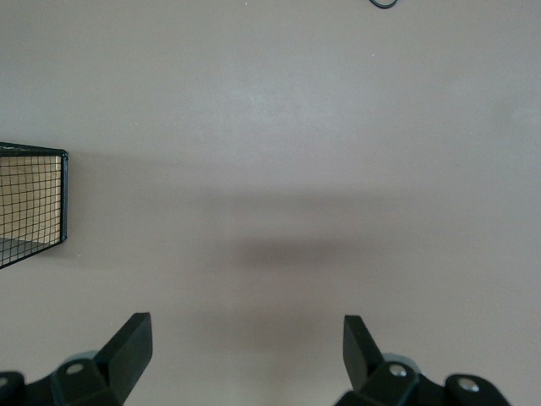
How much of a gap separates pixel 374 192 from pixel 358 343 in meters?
0.442

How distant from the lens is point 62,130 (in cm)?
53.4

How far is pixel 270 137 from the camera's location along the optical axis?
20.73 inches

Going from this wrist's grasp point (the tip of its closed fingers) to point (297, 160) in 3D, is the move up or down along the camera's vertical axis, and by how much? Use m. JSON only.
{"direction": "up", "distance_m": 0.131}

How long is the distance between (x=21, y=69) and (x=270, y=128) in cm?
40.9

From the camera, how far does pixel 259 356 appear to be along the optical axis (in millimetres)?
590

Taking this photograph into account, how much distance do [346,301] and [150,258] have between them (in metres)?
0.349

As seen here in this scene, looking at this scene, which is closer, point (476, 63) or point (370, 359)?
point (370, 359)

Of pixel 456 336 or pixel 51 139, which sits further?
pixel 456 336

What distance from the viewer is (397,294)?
56.4cm

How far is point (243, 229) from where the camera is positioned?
55.3cm

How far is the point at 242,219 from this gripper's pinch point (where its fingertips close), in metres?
0.390

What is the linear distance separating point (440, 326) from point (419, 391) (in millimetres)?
557

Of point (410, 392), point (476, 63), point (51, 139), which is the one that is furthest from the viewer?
point (51, 139)

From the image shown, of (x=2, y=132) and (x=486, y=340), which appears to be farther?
(x=486, y=340)

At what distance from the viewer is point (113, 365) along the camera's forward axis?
0.376 ft

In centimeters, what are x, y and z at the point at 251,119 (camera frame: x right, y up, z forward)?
(-3.4, 13.5, 52.3)

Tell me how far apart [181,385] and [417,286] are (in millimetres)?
464

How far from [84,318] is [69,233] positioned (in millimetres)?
158

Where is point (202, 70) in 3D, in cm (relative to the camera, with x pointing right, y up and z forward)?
(-11.0, 21.0, 51.3)

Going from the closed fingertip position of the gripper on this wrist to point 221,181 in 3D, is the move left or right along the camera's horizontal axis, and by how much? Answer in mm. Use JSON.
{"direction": "left", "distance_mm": 74}

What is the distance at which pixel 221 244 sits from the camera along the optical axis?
1.831ft

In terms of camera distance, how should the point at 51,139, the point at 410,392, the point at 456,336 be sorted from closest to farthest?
1. the point at 410,392
2. the point at 51,139
3. the point at 456,336

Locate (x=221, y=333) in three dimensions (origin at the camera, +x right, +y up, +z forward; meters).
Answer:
(-0.091, -0.232, 0.585)

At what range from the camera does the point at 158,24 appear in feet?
1.650

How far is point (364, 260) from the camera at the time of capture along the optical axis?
1.824 ft

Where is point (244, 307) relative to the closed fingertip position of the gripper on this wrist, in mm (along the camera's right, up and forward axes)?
(-38, -122, 412)
